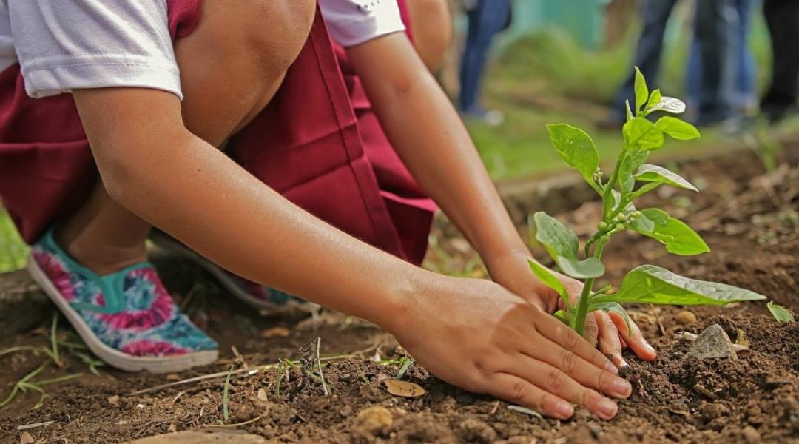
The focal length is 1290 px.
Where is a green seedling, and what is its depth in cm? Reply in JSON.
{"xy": [628, 216], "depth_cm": 86.3}
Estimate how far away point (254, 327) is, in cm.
126.2
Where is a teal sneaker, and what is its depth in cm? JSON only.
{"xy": [120, 312], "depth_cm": 115.4}
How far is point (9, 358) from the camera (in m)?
1.156
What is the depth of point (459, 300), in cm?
88.5
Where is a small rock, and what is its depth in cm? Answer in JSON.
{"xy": [712, 344], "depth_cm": 93.9}
